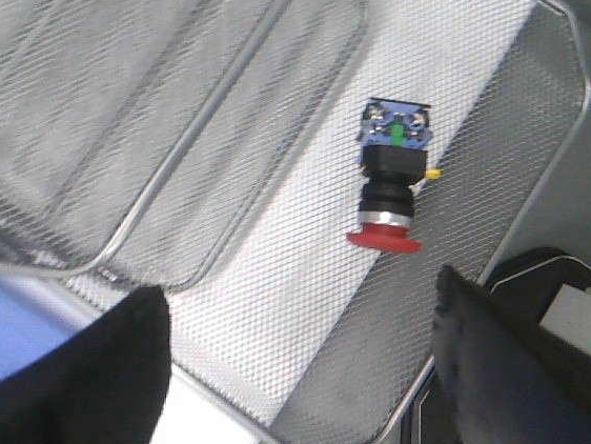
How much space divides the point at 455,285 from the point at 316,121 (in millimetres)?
286

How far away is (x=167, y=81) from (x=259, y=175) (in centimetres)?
9.4

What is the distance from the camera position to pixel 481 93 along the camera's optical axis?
0.36 metres

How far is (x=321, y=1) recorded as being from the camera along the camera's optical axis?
38.5 centimetres

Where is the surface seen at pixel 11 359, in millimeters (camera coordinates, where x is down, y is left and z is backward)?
(93, 194, -361)

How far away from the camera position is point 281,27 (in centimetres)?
38.0

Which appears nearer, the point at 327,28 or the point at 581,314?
the point at 327,28

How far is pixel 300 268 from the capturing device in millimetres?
375

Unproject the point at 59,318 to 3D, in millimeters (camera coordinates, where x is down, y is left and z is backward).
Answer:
(62, 153, -343)

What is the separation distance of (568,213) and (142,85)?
102.2 cm

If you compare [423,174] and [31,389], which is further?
[423,174]

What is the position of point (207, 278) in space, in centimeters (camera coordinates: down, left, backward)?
(4.1, 6.4, -37.8)

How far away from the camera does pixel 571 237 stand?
3.622 feet

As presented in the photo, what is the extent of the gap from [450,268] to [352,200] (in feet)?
0.85

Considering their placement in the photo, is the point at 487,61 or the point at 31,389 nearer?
the point at 31,389

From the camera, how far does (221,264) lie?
14.92 inches

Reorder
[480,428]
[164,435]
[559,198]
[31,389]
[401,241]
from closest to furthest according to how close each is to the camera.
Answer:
[31,389], [480,428], [401,241], [164,435], [559,198]

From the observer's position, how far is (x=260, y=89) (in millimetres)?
378

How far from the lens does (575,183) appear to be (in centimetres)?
111.9

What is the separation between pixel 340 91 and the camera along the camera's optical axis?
381 mm

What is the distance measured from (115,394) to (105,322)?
0.01m

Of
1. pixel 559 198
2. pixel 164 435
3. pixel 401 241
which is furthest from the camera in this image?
pixel 559 198

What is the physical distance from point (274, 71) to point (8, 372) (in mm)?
280
